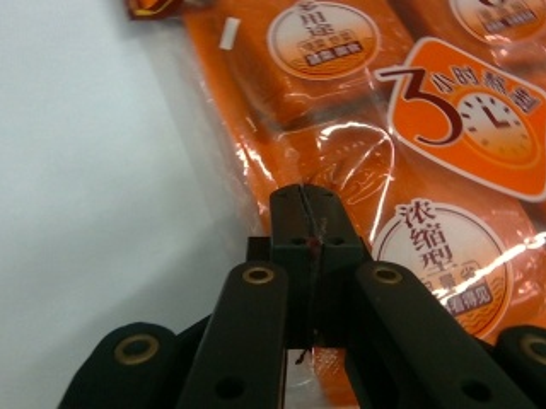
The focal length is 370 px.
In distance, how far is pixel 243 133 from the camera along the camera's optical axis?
0.11 metres

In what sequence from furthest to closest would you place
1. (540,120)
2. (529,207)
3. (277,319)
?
(540,120) → (529,207) → (277,319)

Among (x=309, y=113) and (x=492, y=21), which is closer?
(x=309, y=113)

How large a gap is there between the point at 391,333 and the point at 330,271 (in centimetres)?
2.1

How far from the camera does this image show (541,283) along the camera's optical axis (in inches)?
3.89

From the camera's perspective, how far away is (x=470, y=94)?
12.8 cm

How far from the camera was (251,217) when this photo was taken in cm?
10.4

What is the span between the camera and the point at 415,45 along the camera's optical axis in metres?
0.13

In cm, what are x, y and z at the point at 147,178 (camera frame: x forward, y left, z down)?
(12.3, 4.2, -0.9)

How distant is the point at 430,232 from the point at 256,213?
47 mm

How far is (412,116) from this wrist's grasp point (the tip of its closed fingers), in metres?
0.05

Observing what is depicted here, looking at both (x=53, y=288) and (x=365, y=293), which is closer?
(x=365, y=293)

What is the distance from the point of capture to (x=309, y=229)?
0.08m

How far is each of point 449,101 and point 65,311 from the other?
0.14 m

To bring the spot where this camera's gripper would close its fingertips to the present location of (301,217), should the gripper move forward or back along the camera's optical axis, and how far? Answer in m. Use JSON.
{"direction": "back", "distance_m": 0.028}

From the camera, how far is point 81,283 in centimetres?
10.9

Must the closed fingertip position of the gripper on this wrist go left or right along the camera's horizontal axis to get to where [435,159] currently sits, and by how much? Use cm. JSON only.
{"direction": "right", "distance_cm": 4.1}

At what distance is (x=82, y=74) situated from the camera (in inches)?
5.20

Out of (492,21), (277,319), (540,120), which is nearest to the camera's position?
(277,319)

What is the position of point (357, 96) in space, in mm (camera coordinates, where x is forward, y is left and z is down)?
(119, -27, -35)

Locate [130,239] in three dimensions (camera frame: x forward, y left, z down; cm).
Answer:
(11.6, 4.5, 1.1)

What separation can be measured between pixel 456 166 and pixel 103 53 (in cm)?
12.9

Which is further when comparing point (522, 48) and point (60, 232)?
point (522, 48)

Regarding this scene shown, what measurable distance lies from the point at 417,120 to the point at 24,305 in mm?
132

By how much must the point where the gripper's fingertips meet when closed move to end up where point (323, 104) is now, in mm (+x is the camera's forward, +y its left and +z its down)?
(1, -8, -38)

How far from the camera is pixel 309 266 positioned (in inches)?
3.03
